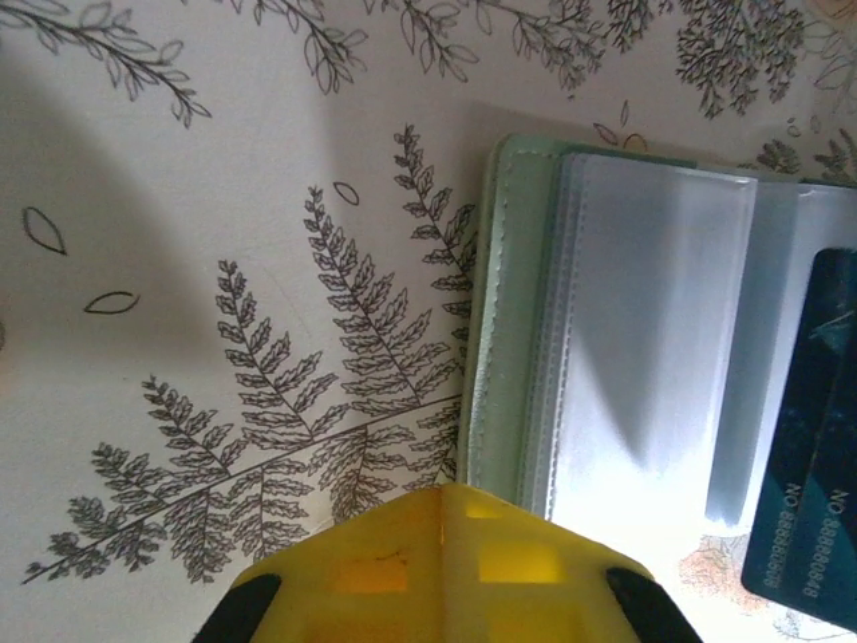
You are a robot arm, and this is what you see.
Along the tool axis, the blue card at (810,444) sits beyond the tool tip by 0.025 m.
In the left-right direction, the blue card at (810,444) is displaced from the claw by 0.085 m to the right.
